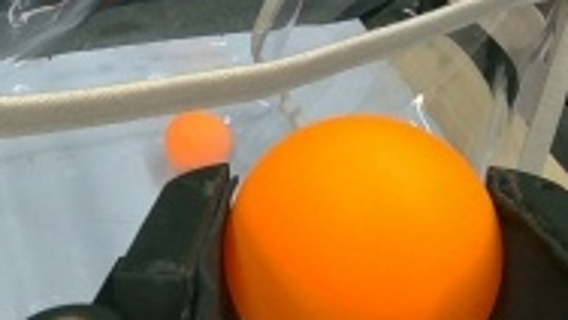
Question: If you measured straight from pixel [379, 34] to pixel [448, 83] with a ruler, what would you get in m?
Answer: approx. 0.362 meters

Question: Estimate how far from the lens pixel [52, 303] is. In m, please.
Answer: approx. 0.331 meters

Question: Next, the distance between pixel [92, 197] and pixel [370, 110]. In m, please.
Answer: approx. 0.204 meters

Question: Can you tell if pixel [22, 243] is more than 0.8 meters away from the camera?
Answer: nope

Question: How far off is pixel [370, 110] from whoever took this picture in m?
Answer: approx. 0.473 meters

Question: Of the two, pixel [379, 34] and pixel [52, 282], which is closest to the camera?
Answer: pixel [379, 34]

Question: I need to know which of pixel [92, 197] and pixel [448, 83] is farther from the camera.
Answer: pixel [448, 83]

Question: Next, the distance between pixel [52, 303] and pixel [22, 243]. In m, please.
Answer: approx. 0.041 meters

